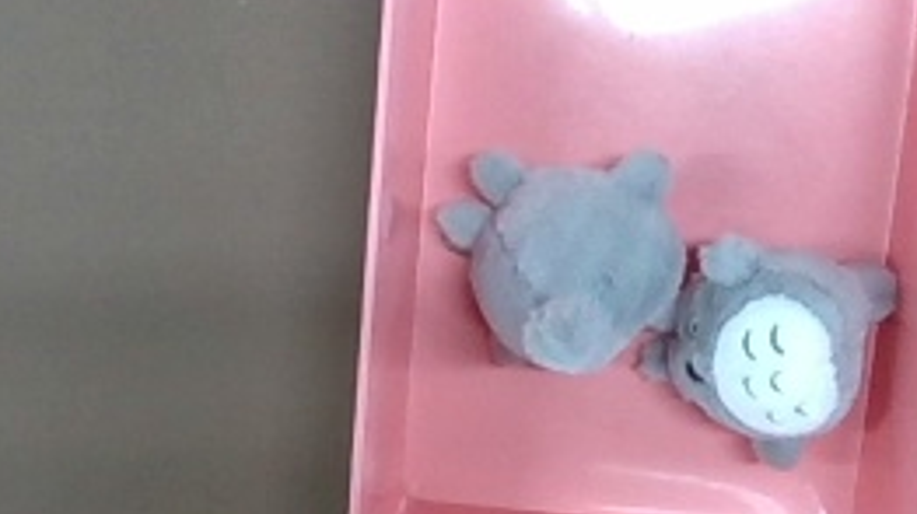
Can the hand, opened 7 centimetres, get around the small grey plush toy near 575,250?
no
Say the depth of the small grey plush toy near 575,250. A rough figure will do. Don't use digits.
fifty-seven centimetres
What distance is there between the pink bin near 771,12 and the small grey plush toy near 575,250? A rough figure will do. Don't use digits.
fifteen centimetres
What's the distance from my viewpoint to the pink bin? A rough figure will do. Don't use digits.
sixty-one centimetres
